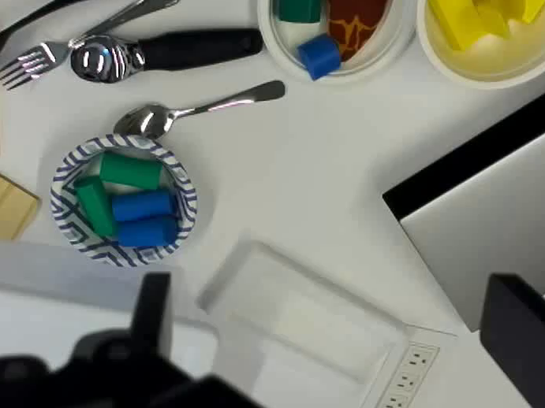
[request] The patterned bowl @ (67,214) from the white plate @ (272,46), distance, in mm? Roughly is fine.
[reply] 266
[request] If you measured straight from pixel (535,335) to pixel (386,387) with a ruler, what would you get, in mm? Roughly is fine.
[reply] 676
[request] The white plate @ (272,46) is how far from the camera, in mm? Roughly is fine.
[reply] 558
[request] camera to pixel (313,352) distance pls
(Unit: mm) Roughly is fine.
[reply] 729
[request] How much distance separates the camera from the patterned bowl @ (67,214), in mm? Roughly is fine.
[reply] 583
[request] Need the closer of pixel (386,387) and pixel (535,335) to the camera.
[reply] pixel (535,335)
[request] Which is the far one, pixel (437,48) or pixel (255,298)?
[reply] pixel (255,298)
